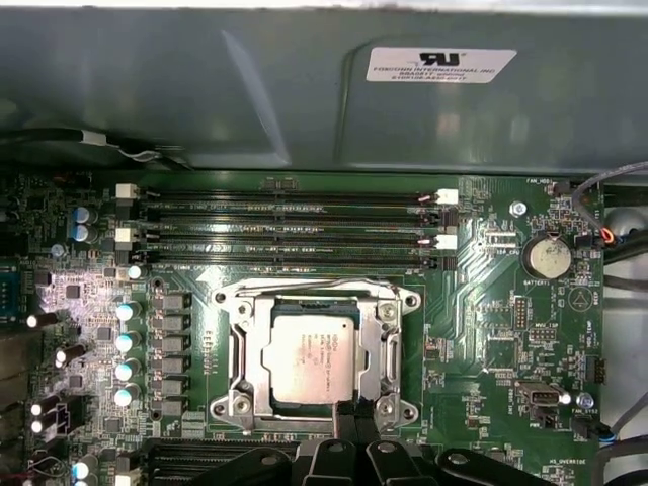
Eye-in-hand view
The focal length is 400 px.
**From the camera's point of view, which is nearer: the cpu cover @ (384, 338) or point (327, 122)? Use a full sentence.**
The cpu cover @ (384, 338) and point (327, 122) differ in depth, and the closer of them is point (327, 122).

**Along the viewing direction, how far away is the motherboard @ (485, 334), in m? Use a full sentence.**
The distance between the lens and the motherboard @ (485, 334) is 0.198 m.

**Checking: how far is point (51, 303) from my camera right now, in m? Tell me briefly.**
From the lens, point (51, 303) is about 0.199 m away.

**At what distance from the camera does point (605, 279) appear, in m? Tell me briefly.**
From the lens, point (605, 279) is about 0.208 m away.

